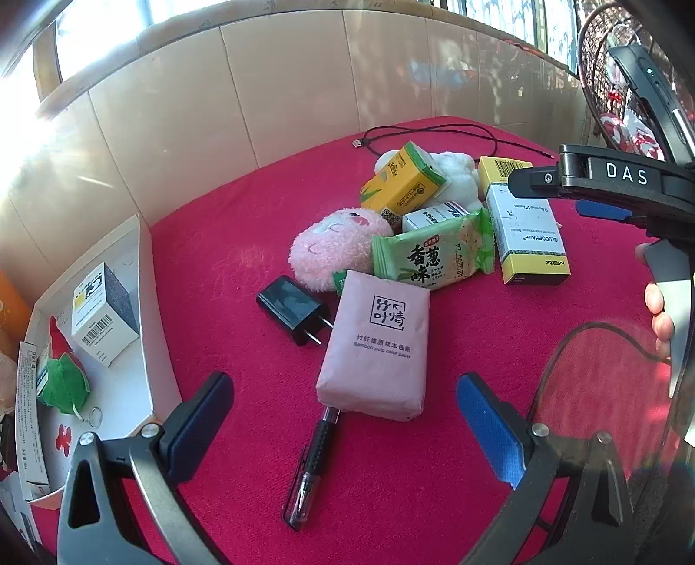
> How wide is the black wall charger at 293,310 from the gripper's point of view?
26 mm.
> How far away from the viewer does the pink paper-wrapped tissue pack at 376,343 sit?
124 mm.
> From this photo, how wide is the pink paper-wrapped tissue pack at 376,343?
48 mm.
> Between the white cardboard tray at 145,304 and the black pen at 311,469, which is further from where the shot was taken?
The white cardboard tray.
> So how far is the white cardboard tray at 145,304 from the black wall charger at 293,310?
126 mm.
